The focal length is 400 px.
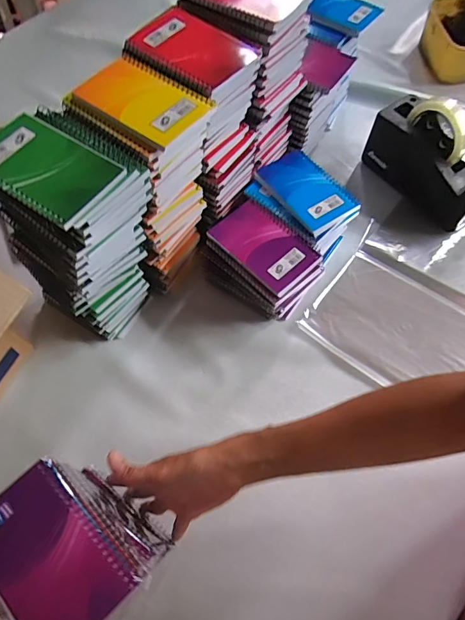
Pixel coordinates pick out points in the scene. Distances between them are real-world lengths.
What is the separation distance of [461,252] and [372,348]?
0.759 feet

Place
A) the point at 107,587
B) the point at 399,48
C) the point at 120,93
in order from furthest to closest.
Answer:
the point at 399,48 → the point at 120,93 → the point at 107,587

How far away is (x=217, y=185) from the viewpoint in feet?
1.78

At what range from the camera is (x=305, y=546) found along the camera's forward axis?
1.480 feet

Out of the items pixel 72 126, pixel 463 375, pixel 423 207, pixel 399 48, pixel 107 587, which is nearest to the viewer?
pixel 107 587

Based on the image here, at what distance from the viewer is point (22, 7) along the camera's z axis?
7.128 ft

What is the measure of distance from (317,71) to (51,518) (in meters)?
0.71

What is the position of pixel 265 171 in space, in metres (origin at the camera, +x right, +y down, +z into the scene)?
(0.045, -0.193, 0.594)

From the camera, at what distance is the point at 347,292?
2.007ft

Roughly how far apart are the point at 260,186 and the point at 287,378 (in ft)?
0.90

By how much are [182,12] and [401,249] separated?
1.444 ft

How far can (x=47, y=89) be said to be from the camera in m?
0.90

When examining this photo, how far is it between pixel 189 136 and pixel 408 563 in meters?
0.53

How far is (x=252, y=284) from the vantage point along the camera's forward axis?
0.52 metres

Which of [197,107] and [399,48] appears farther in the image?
[399,48]

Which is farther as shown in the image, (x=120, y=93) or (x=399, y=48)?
(x=399, y=48)

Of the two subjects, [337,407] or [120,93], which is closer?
[337,407]

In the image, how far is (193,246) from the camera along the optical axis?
601 mm

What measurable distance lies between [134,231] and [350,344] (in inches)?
12.90

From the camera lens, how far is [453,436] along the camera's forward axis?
1.084 feet

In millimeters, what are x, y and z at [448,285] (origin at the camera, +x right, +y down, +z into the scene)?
(320, -33, 619)

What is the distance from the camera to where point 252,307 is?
58.9 centimetres

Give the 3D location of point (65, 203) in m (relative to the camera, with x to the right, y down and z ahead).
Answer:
(-0.146, -0.091, 0.350)
